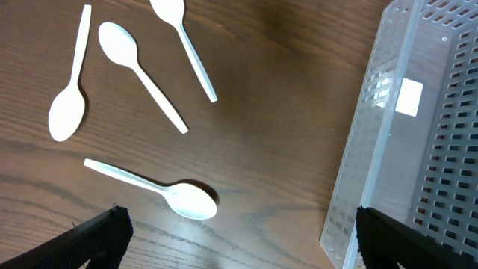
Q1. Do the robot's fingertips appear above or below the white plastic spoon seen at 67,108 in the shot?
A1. The robot's fingertips appear below the white plastic spoon seen at 67,108 in the shot.

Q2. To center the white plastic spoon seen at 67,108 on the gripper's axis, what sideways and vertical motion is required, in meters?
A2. You'd move 0.203 m to the left and 0.024 m down.

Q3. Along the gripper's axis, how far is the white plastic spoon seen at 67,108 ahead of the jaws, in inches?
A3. Roughly 7.7 in ahead of the tips.

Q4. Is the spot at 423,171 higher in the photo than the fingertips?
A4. Yes.

